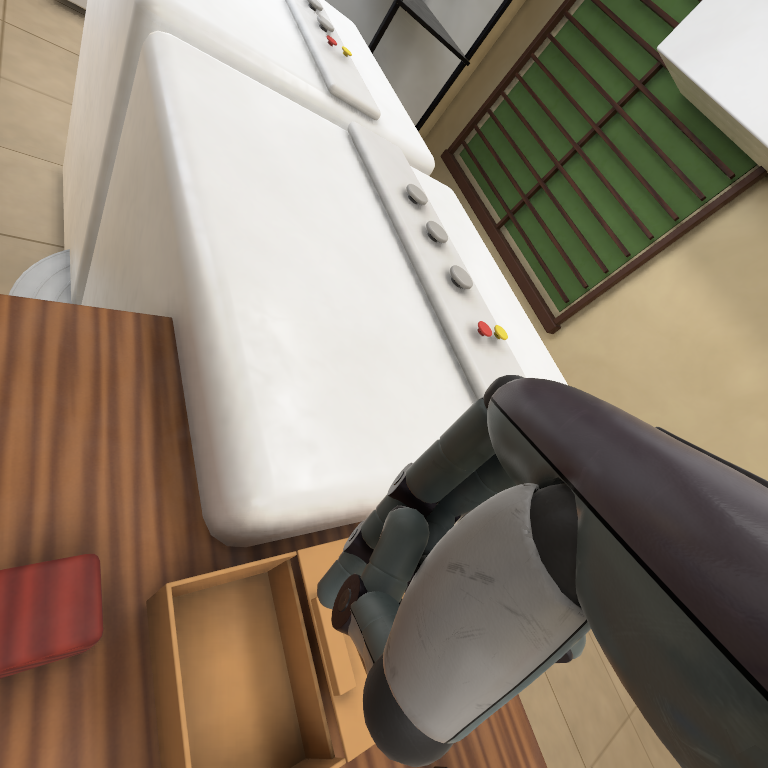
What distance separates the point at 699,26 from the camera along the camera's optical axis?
176.3cm

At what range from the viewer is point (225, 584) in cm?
32.0

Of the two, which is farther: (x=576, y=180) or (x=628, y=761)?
(x=576, y=180)

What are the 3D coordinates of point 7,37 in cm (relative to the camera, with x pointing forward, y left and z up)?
(159.3, 140.6, 129.4)

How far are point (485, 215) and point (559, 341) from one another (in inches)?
40.71

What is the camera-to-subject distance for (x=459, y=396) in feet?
1.737

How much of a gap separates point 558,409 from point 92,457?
33.9 cm

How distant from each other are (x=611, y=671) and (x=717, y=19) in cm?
266.2

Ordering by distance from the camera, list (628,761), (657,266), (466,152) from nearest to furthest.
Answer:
(628,761) → (657,266) → (466,152)

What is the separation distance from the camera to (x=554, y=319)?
8.333ft

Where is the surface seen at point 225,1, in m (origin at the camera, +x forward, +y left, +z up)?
(0.767, 0.285, 0.687)

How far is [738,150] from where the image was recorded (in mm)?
1976

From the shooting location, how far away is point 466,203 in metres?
3.149

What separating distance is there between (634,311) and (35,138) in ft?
8.792

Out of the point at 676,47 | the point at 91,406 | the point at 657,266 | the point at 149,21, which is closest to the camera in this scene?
the point at 91,406

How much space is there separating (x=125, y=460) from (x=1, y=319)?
145 mm

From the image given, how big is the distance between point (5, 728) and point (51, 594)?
69 mm

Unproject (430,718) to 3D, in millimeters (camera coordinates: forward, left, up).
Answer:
(84, -9, -66)

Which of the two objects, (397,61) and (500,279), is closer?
(500,279)

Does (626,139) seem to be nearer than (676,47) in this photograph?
No

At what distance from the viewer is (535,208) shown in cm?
272.4

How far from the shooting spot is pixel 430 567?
8.8cm

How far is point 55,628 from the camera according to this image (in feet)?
0.741
